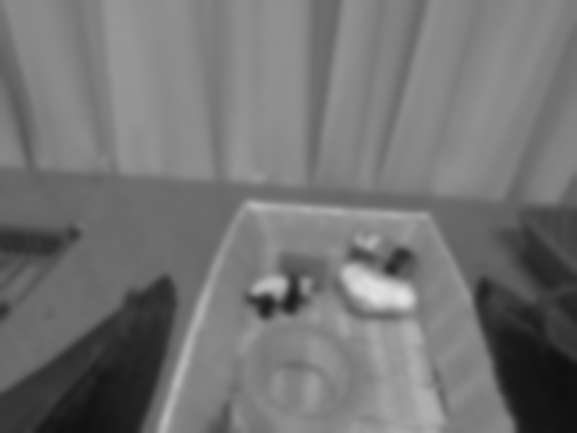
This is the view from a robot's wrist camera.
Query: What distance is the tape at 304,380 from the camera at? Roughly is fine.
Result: approx. 15 in
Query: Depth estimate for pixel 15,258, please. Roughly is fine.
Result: approx. 24 in
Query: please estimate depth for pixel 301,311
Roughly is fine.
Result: approx. 18 in
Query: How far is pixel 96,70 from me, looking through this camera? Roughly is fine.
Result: approx. 25 in
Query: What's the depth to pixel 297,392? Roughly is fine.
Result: approx. 14 in
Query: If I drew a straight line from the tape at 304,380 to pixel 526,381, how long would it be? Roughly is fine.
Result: approx. 13 in
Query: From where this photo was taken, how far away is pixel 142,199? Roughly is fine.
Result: approx. 26 in
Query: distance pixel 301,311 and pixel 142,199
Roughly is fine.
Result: approx. 15 in
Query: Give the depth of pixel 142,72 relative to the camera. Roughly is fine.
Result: approx. 25 in
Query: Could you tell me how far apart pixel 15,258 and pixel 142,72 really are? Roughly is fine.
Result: approx. 15 in
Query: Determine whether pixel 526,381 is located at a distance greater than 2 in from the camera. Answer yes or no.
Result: yes
